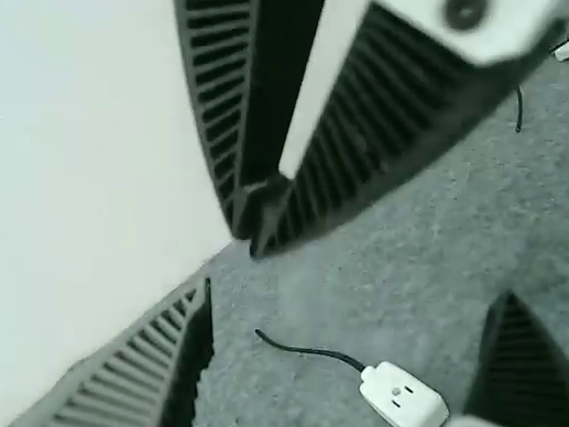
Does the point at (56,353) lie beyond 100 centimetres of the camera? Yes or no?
no
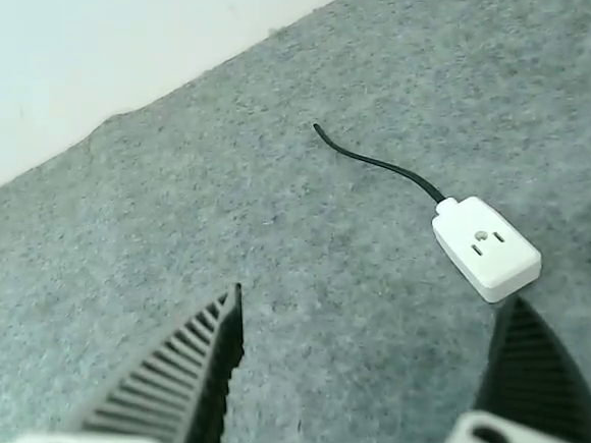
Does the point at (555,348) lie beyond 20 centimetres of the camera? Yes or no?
no
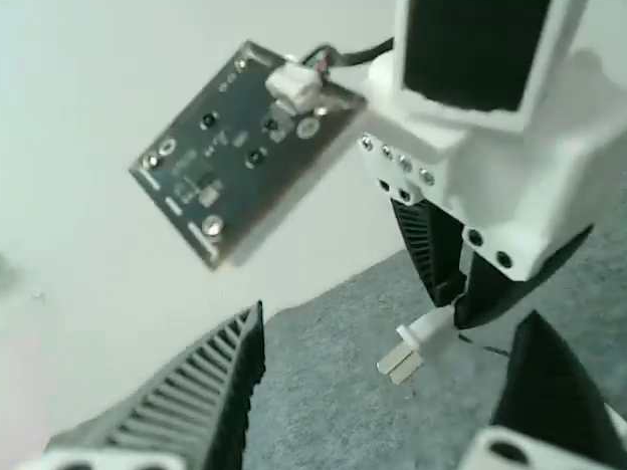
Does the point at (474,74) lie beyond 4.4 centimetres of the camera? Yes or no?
yes
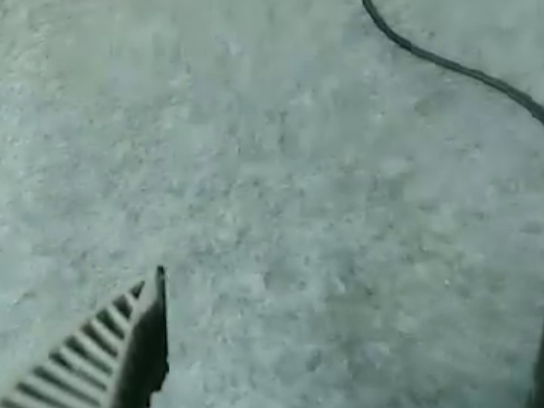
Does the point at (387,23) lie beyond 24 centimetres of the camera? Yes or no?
yes
